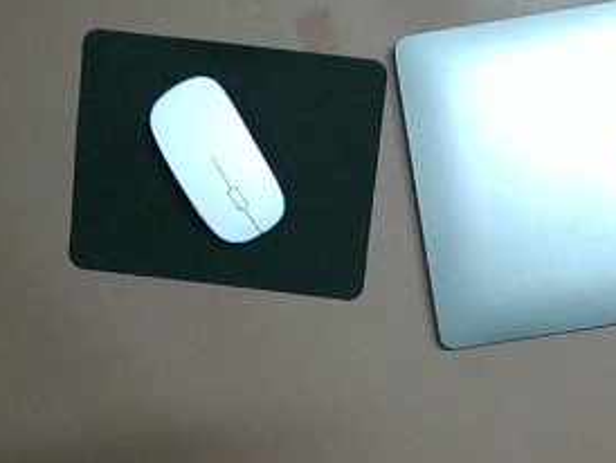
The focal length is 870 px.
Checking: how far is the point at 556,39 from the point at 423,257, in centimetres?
16.8 cm.
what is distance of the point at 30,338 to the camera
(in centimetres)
63.4 cm.
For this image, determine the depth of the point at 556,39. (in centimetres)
58.3 cm.
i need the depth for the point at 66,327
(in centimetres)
63.1 cm.
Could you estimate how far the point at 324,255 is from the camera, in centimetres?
60.7 cm.
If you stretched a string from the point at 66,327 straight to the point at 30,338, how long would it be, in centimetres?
2.8 cm.
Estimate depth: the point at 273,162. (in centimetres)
61.0 cm.
